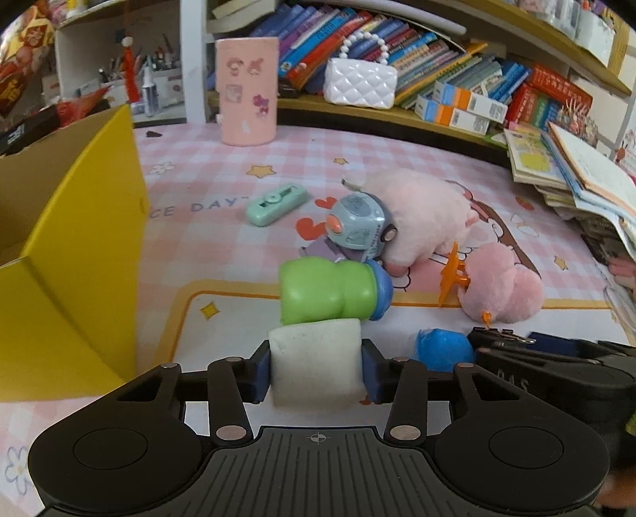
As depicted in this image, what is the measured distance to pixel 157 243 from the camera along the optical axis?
0.249m

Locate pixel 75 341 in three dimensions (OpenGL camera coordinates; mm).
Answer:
(-119, -33, -105)

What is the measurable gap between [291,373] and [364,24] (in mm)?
587

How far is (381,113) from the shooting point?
0.471m

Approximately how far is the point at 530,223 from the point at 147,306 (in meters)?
0.479

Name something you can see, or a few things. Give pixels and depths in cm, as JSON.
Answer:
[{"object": "pink cup", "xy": [247, 92], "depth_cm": 34.0}, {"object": "white handbag", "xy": [360, 82], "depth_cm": 43.7}, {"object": "white foam block", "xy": [316, 360], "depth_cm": 13.6}, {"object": "mint-green case", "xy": [276, 204], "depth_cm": 27.9}, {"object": "open yellow box", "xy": [68, 255], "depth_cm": 10.2}]

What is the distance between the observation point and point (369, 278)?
192 mm

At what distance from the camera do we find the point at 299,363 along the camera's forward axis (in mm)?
135

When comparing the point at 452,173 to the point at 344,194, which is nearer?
the point at 344,194

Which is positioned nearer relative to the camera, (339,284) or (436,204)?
(339,284)

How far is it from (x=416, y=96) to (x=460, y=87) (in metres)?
0.100

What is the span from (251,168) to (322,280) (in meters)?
0.237

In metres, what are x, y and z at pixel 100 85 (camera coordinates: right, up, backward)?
(-0.582, 0.499, -0.500)

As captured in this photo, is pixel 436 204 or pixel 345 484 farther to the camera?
pixel 436 204

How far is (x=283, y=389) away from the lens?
5.14 inches

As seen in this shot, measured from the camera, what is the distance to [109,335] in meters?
0.137

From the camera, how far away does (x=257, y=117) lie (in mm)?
375

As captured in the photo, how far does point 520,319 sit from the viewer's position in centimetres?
19.8
